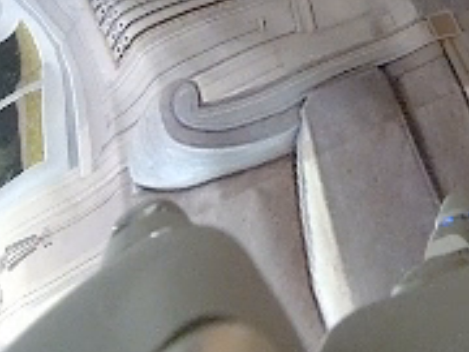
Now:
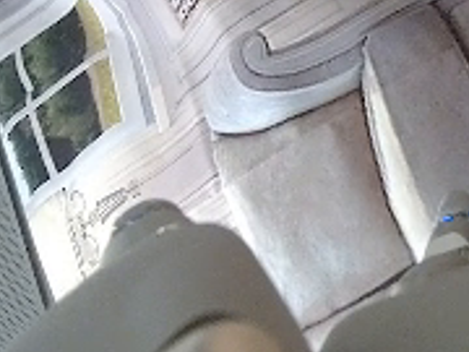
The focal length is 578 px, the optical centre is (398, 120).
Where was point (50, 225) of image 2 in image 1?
out of view
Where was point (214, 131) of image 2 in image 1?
[136, 184]
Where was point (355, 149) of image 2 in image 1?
[280, 221]
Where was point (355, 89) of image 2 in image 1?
[288, 154]
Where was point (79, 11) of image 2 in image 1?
[18, 38]
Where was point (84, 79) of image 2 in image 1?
[12, 111]
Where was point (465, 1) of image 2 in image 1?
[416, 69]
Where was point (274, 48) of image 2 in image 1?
[207, 100]
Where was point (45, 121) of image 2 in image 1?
out of view
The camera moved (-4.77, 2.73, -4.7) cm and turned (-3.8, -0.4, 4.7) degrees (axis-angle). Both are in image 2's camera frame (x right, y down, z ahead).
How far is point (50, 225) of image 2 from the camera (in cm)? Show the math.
In image 1: out of view, so can't triangulate
Depth ~ 68.3 cm
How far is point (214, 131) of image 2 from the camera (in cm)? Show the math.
In image 1: (136, 184)
Lens distortion: small, but non-square pixels can throw off triangulation
Depth ~ 57.7 cm
